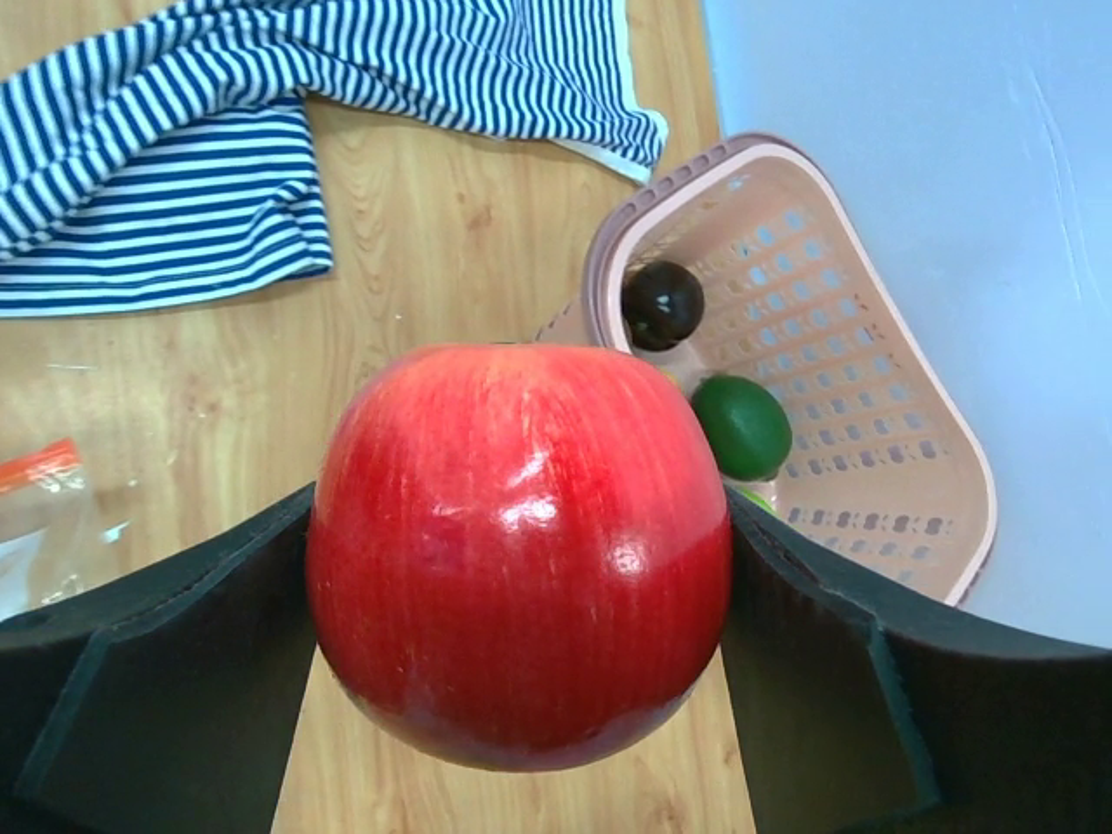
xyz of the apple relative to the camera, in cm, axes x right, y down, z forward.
[-0.4, 1.9, 9.4]
